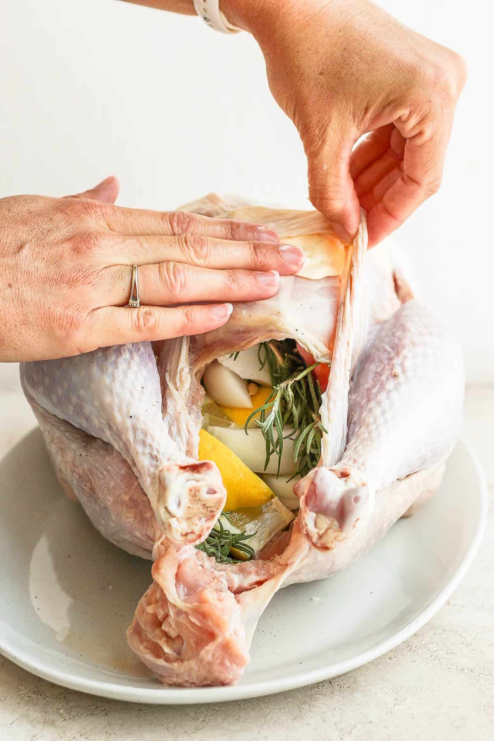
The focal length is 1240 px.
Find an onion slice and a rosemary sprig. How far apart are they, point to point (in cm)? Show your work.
Onion slice: at (226, 387), depth ≈ 64.3 cm
Rosemary sprig: at (290, 406), depth ≈ 61.9 cm
Offset across the image ≈ 3.3 cm
Depth offset = 64.3 - 61.9 = 2.4 cm
Total distance = sqrt(offset across the image^2 + depth offset^2) = sqrt(3.3^2 + 2.4^2) = 4.1 cm
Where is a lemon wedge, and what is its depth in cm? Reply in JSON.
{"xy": [234, 475], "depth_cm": 61.6}
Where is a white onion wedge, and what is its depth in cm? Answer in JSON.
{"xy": [255, 450], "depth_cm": 63.0}
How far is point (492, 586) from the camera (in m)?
0.657
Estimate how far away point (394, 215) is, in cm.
63.3
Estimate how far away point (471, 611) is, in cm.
63.6
